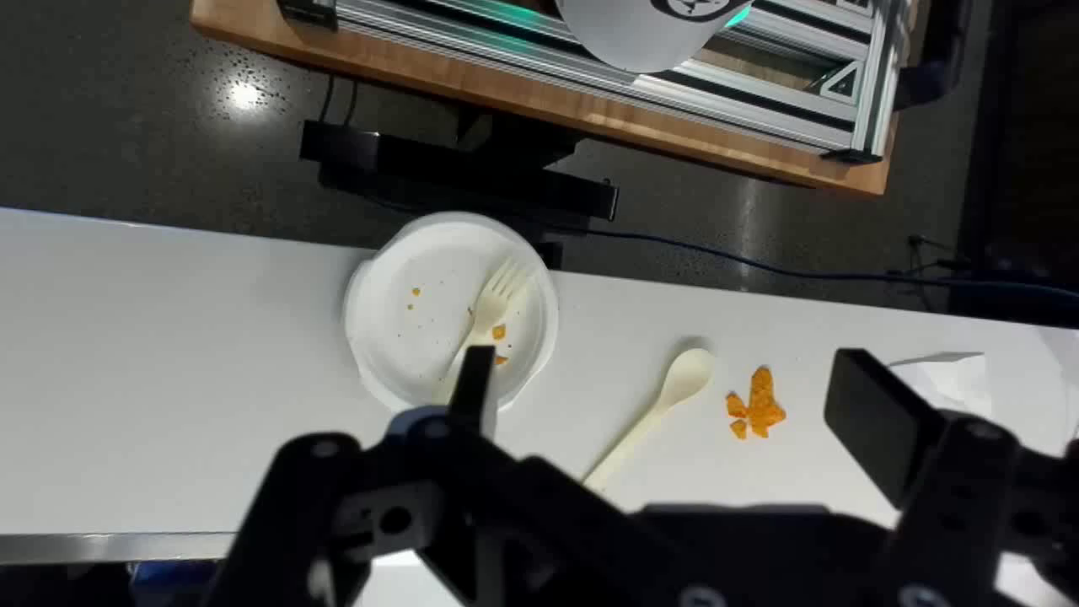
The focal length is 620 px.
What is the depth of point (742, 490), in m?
0.521
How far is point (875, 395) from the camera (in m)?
0.138
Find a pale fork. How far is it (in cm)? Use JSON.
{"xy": [493, 306], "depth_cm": 45.4}
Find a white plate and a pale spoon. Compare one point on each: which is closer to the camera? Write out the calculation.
White plate: pixel (383, 311), depth ≈ 43.7 cm
Pale spoon: pixel (687, 377), depth ≈ 49.8 cm
Depths: 43.7 < 49.8
Closer to the camera: white plate
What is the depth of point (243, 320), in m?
0.418
